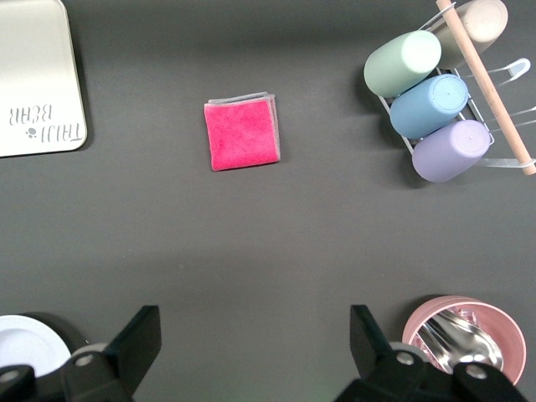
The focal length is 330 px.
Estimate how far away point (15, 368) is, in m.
0.101
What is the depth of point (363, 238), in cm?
60.2
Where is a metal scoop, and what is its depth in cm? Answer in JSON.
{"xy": [466, 337], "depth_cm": 57.6}
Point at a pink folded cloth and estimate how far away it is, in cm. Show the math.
Position in the image: (241, 132)
Endpoints: (238, 96), (247, 167)
Size in pixels = √((247 − 238)² + (167 − 96)²) = 72 px
True size ≈ 12.3 cm
Depth = focal length × true size ÷ size in pixels = 330 × 12.3 ÷ 72 = 56.4 cm
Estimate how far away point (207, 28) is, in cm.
55.7
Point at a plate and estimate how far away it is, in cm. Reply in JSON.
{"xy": [25, 343], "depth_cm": 64.4}
